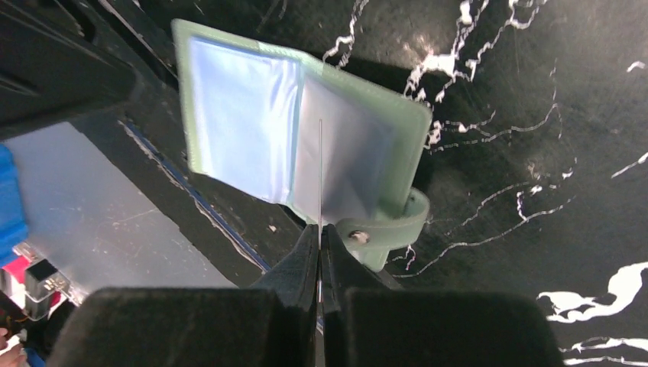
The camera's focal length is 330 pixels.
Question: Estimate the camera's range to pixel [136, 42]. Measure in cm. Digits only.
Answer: 22.1

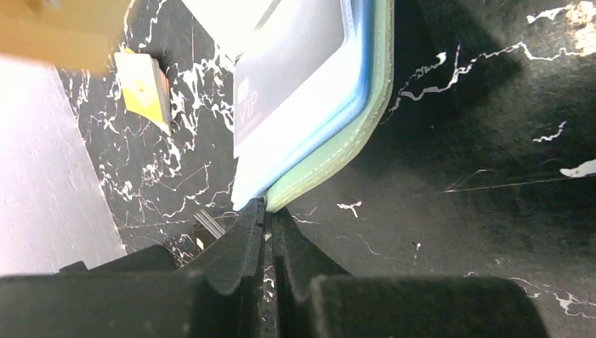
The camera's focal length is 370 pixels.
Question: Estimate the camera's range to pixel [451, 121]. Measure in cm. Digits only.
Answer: 12.9

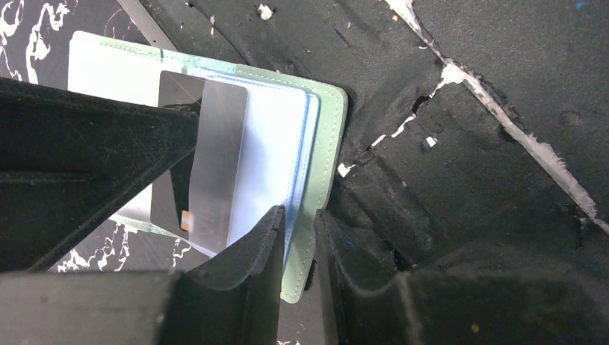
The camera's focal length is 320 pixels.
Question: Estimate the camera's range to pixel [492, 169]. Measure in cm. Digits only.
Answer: 11.3

